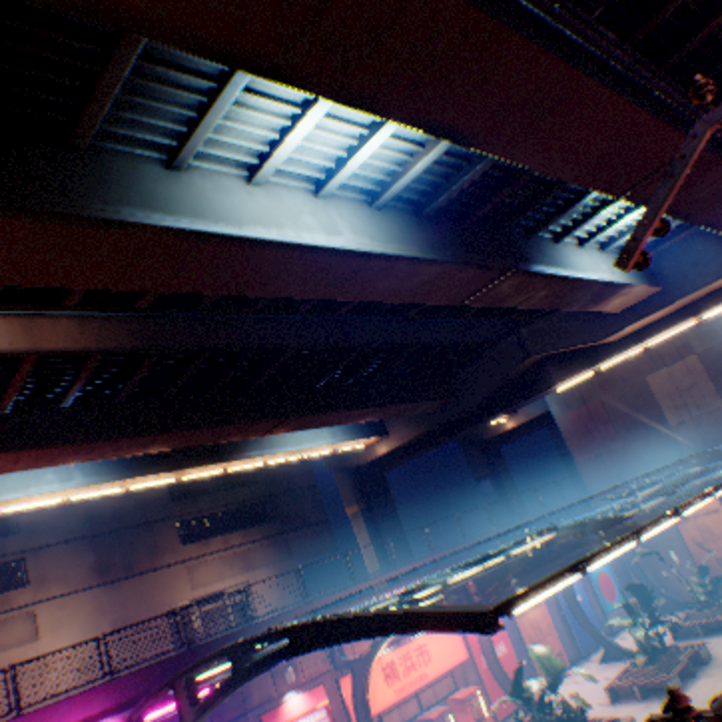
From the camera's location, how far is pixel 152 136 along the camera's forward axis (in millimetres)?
10654

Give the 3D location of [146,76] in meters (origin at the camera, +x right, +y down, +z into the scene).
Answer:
(-3.26, -4.33, 9.51)

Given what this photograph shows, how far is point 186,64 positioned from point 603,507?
15722 millimetres

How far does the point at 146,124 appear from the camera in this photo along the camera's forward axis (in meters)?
10.5

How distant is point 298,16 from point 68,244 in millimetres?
5170

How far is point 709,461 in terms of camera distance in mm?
25105

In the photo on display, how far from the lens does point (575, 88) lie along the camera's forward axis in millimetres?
10994

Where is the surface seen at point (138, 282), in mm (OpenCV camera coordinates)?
(-4198, -1504, 11856)

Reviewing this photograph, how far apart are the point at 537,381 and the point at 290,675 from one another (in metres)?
18.1

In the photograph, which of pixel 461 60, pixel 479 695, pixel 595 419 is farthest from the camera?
pixel 595 419

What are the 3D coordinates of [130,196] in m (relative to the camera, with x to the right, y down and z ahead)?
(-3.79, -2.72, 10.31)

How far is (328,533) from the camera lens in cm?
5132

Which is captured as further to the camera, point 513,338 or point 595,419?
point 595,419

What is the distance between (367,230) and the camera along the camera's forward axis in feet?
47.2

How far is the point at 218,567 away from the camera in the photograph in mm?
44200

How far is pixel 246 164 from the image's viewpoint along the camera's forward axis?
1235 cm

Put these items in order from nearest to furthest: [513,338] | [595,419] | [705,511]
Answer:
[513,338], [705,511], [595,419]

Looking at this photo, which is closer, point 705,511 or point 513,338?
point 513,338

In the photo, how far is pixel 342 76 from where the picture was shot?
28.6ft

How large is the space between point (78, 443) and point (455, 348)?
57.5ft

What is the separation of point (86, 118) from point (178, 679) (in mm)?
12659

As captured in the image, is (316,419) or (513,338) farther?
(513,338)

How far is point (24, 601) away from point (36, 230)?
3328cm
